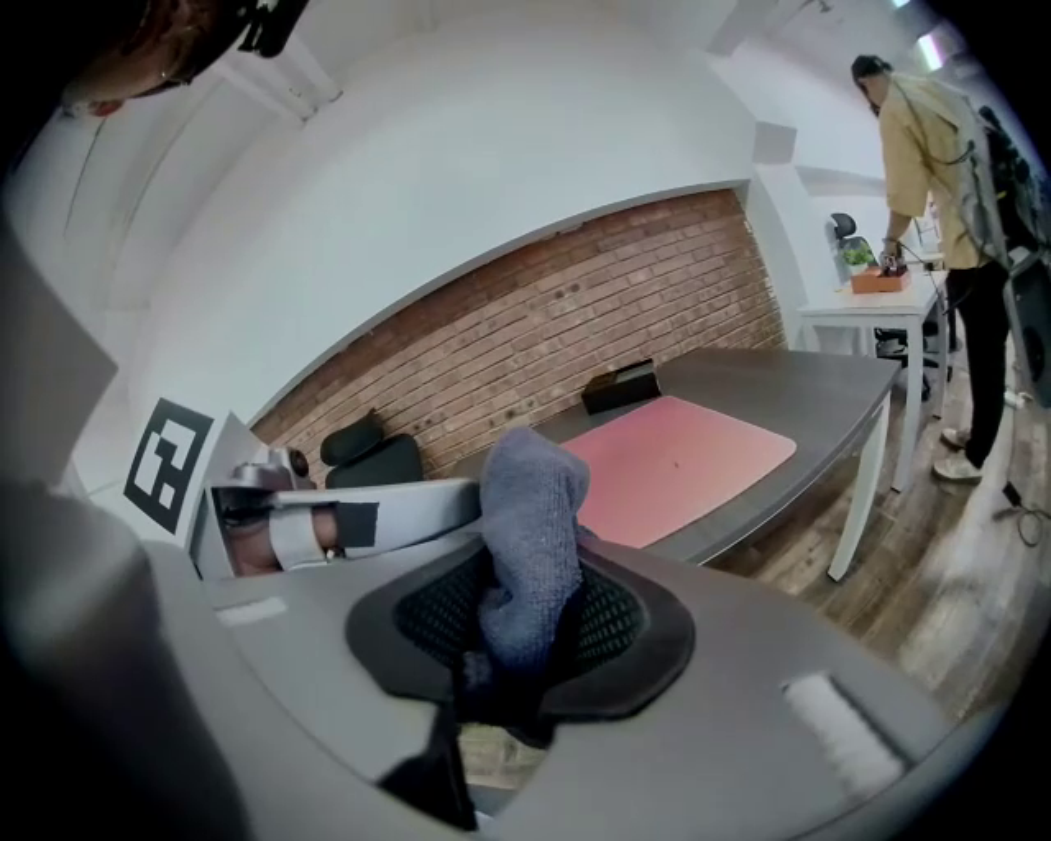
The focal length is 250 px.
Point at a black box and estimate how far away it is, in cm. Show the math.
Location: (633, 383)
Edges: (582, 396), (655, 377)
Size in pixels = sqrt((655 - 582)^2 + (396 - 377)^2) = 75 px
Real size: about 24.3 cm
Depth = focal length * real size / size in pixels = 250 * 24.3 / 75 = 81.0 cm
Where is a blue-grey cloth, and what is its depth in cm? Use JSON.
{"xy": [534, 487], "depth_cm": 9.6}
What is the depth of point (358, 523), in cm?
9.5
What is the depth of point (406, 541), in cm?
10.7
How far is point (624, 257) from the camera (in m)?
0.896
